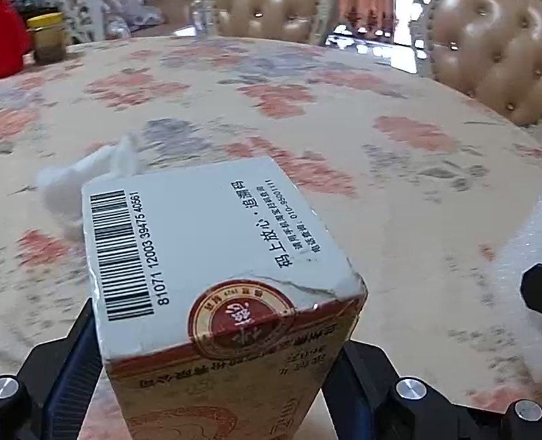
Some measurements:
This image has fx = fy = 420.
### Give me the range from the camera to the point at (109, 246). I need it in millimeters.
approx. 80 millimeters

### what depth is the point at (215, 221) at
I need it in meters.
approx. 0.088 meters

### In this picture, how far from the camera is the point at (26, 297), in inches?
approx. 9.2 inches

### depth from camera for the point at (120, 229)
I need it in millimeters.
approx. 83 millimeters

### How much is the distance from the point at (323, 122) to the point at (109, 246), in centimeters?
approx. 44.2 centimeters

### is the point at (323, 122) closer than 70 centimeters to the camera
yes

